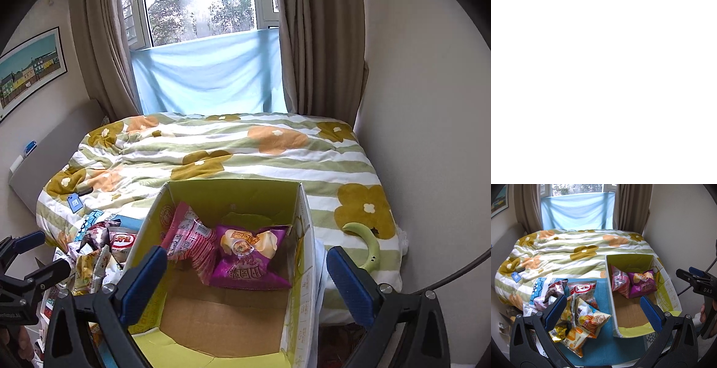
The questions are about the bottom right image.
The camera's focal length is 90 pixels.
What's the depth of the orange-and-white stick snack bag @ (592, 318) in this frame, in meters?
Close to 0.258 meters.
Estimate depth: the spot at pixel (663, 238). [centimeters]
The spot at pixel (663, 238) sits about 82.7 centimeters away.
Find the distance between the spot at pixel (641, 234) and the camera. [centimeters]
It's about 129.7 centimeters away.
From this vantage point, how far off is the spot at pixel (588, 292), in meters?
0.328 meters or so.
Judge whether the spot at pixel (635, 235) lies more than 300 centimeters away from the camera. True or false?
False
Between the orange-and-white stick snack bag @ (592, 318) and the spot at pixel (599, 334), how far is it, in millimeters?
Roughly 96 millimeters.
